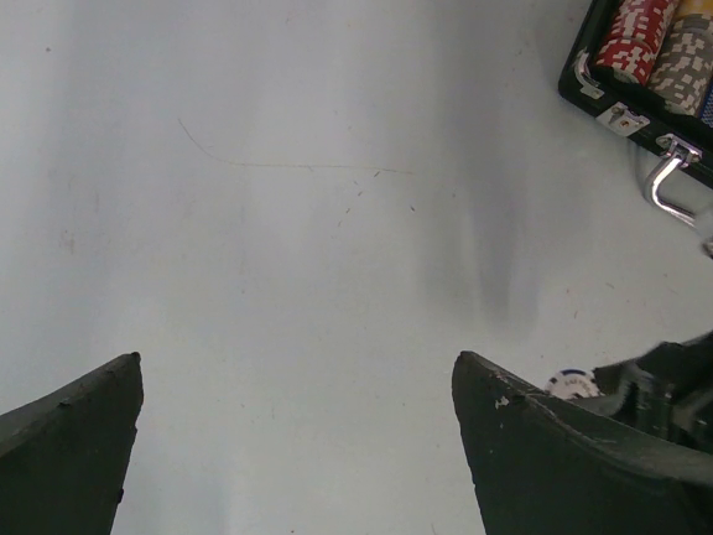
What's the approach distance from the fingertips to the silver handle at pixel (681, 155) in metres? Answer in a sentence.
Answer: Moving straight along its axis, the tool tip reaches the level of the silver handle at pixel (681, 155) after 0.24 meters.
hmm, the silver handle at pixel (681, 155)... left of my hand or right? Answer in a sentence.
Answer: Relative to my fingers, the silver handle at pixel (681, 155) is on my right.
